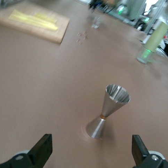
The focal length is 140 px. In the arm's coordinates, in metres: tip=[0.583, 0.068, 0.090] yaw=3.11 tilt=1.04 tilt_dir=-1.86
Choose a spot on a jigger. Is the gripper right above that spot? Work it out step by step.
Jigger: at (107, 110)
Spot straight below the gripper: (71, 167)
Error right in the picture ≈ 0.037 m
Error up in the picture ≈ 0.078 m
Picture right, in the arm's axes = (cos(yaw), sin(yaw)) = (cos(3.11), sin(3.11)) = (-1.000, 0.032)
Picture up, in the arm's axes = (-sin(yaw), cos(yaw)) = (-0.032, -1.000)
Move = error right × picture right + error up × picture up = 0.037 × (-1.000, 0.032) + 0.078 × (-0.032, -1.000) = (-0.039, -0.077) m
New position = tip + move = (0.583, 0.068) + (-0.039, -0.077) = (0.544, -0.009) m
Distance to move = √((-0.039)² + (-0.077)²) = 0.086 m
Lined up (within 0.02 m)? 0.086 ≥ 0.02, so no
